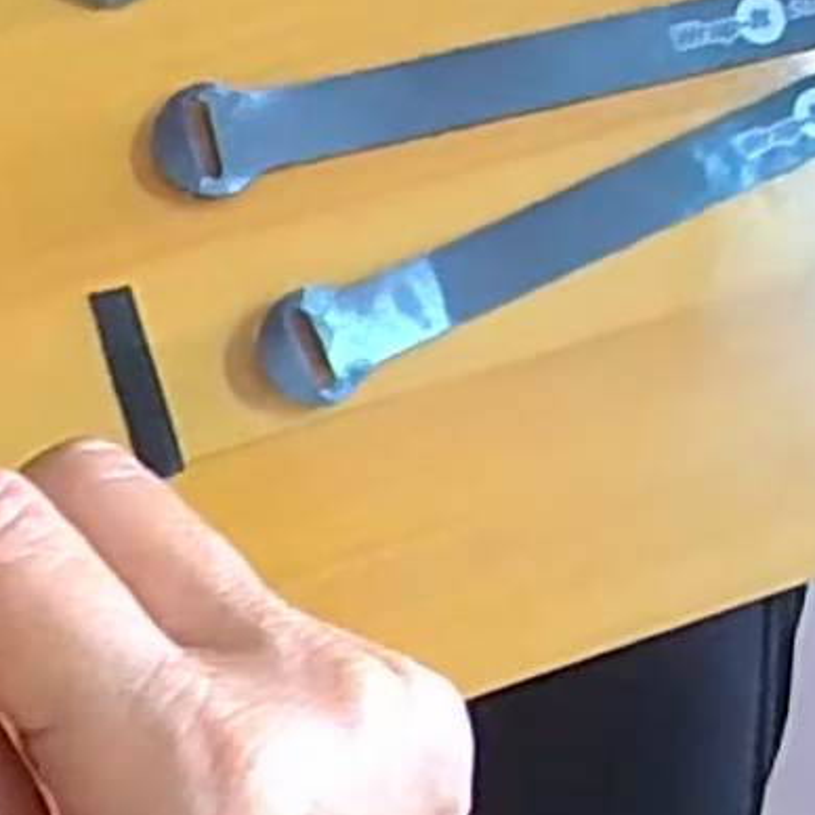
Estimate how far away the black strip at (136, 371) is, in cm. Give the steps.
Endpoints: (107, 290), (165, 478)
Real span ≈ 4.7 cm
Apparent span = sqrt((165 - 107)^2 + (478 - 290)^2) = 197 px
Focal length ≈ 1400 px
Distance = focal length * real span / apparent span = 1400 * 4.7 / 197 = 33.4 cm
